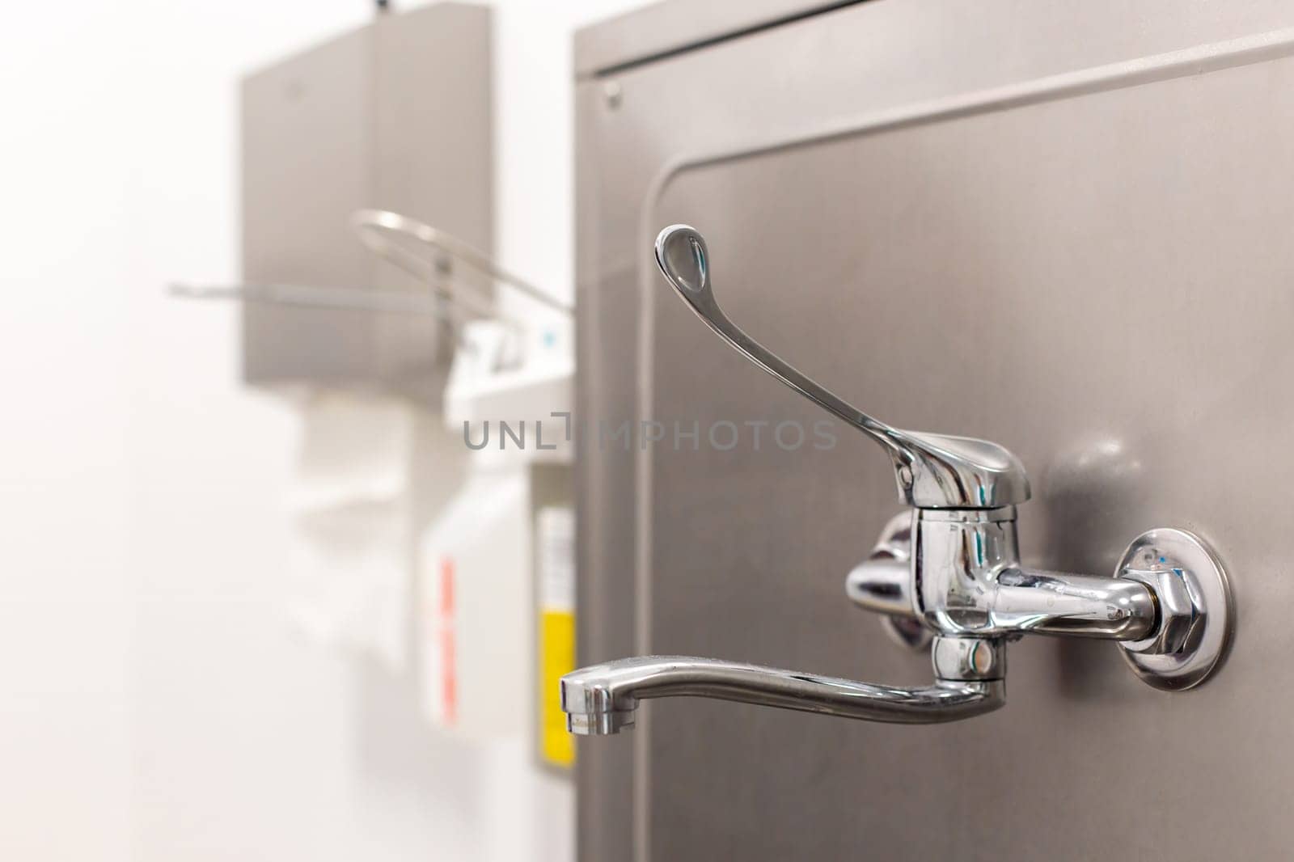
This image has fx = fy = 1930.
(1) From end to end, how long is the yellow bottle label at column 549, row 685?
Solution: 9.2cm
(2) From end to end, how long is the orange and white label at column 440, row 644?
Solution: 10.2cm
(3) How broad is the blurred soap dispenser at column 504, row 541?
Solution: 8.7cm
